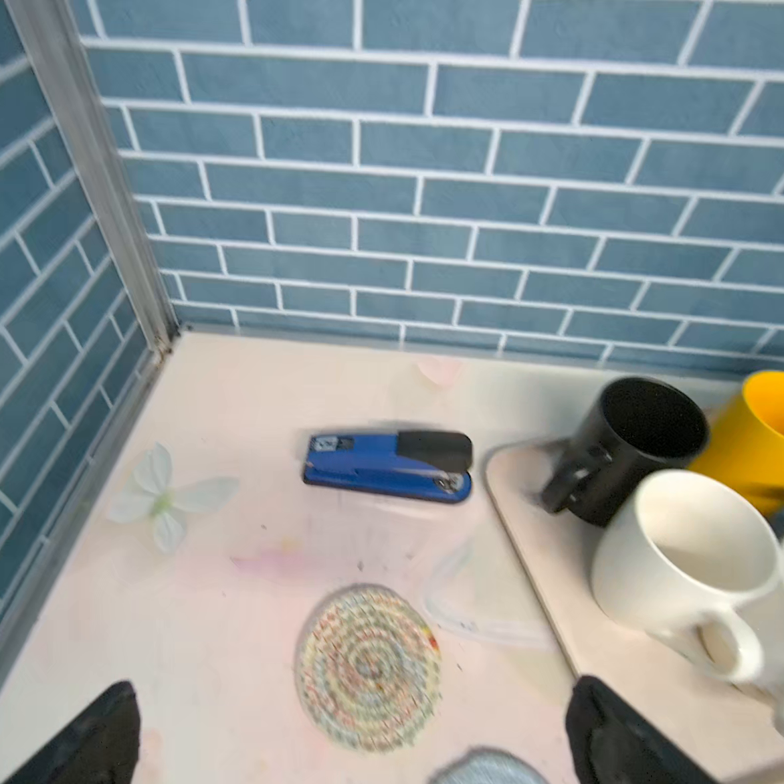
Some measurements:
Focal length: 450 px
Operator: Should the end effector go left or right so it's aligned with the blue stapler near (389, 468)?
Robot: Right.
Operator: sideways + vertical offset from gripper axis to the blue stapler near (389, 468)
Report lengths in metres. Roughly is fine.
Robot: Right: 0.04m, down: 0.12m.
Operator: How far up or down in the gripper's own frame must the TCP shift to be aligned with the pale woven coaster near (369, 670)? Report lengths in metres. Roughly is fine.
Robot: Down: 0.21m.
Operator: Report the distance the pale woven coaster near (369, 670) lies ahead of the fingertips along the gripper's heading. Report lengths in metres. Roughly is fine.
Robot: 0.16m.
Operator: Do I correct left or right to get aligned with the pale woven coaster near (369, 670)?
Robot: Right.
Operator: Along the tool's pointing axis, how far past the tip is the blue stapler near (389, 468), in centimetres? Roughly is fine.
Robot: 28cm.
